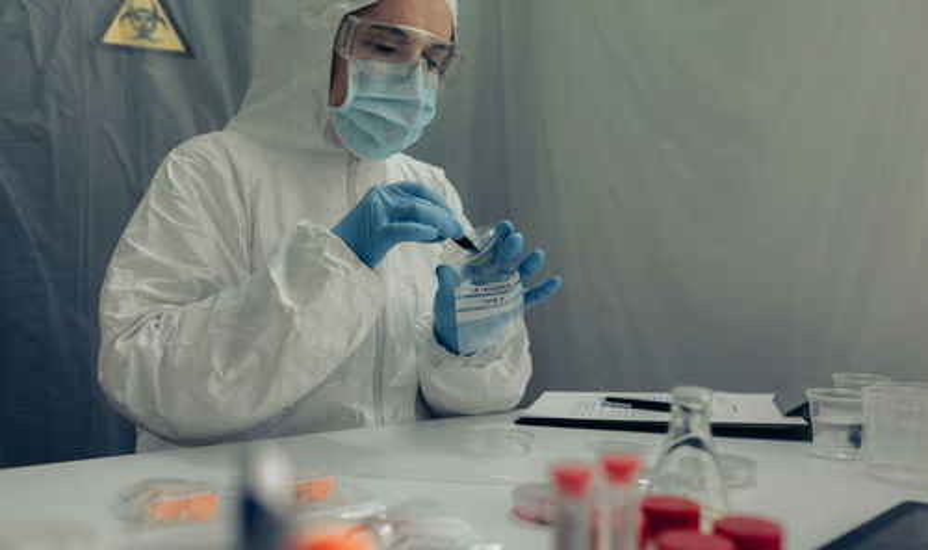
Which is nearer to the camera, would you say: the plastic specimen jar at pixel (836, 422) or the blue surgical face mask at pixel (385, 106)?

The plastic specimen jar.

Checking: how far is the plastic specimen jar at pixel (836, 422) from the clipboard at pixel (624, 419)?

0.216 m.

Where along the depth axis is the clipboard at pixel (624, 419), counting from the camera?

0.988 m.

Quick one: depth of the blue latex glove at pixel (500, 262)?

0.987 m.

